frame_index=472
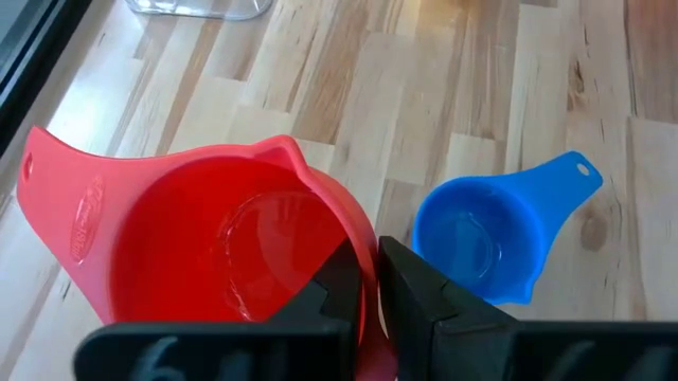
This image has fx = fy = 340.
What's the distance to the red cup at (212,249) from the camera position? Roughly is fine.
5 inches

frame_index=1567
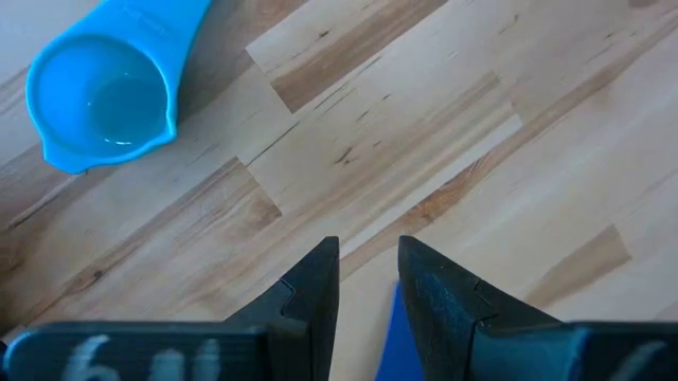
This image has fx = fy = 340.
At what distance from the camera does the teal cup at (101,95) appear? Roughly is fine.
7 inches

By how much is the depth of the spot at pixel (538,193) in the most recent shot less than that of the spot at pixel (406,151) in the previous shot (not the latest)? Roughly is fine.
2 inches

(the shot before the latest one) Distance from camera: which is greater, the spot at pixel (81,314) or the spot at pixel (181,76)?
the spot at pixel (181,76)

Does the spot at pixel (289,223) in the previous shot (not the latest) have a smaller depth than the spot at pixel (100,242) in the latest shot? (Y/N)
Y

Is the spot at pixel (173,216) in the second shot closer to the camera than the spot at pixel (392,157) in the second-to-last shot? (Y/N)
Y

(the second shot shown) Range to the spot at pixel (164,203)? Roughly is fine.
8 inches

